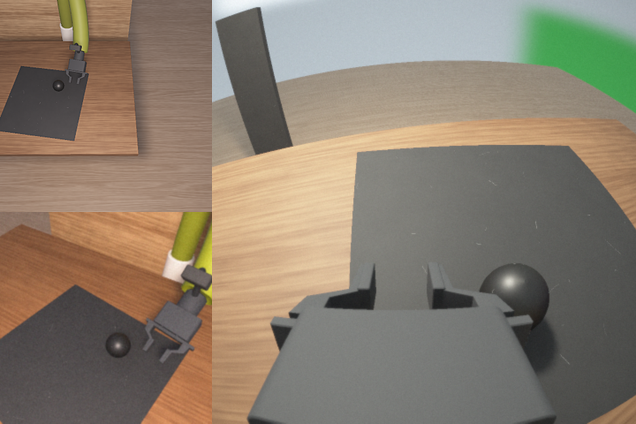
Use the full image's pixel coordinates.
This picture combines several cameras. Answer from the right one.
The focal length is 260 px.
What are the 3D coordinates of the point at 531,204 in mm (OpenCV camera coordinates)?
(134, -9, 308)

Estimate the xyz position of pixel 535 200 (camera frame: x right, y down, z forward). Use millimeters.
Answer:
(141, -14, 313)

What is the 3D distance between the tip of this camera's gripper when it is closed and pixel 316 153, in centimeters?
29.7

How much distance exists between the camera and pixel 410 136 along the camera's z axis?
1.351 feet

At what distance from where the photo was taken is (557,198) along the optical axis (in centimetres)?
31.8

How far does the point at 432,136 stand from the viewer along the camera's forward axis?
1.358ft

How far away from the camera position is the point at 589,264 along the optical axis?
0.245 metres

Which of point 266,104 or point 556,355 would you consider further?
point 266,104

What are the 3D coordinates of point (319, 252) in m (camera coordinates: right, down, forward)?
(-0.103, 0.041, 0.248)

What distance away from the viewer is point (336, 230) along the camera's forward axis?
269 millimetres

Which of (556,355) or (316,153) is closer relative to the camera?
(556,355)

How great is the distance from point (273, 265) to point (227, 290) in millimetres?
59

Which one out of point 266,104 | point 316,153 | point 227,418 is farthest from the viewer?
point 266,104

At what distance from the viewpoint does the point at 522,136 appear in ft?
1.416

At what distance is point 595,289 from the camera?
0.224 m

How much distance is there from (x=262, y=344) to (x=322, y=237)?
12.7 centimetres

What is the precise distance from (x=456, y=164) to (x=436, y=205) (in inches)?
3.43

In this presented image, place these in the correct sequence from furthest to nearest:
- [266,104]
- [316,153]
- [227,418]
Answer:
[266,104]
[316,153]
[227,418]

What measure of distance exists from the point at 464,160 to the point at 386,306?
236 millimetres

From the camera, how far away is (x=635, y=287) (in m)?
0.222

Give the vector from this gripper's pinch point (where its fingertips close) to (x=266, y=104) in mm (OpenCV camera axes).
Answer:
(-937, -710, 1163)

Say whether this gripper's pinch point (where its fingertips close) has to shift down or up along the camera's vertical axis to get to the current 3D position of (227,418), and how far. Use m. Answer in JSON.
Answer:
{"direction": "down", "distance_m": 0.128}

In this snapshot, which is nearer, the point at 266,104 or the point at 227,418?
the point at 227,418

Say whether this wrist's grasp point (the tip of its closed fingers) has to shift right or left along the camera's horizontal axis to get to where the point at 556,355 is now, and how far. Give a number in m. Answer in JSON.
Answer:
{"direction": "right", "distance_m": 0.127}

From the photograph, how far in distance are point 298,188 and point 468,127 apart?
295mm

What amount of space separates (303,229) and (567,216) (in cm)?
31.2

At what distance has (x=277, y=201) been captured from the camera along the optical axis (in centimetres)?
29.7
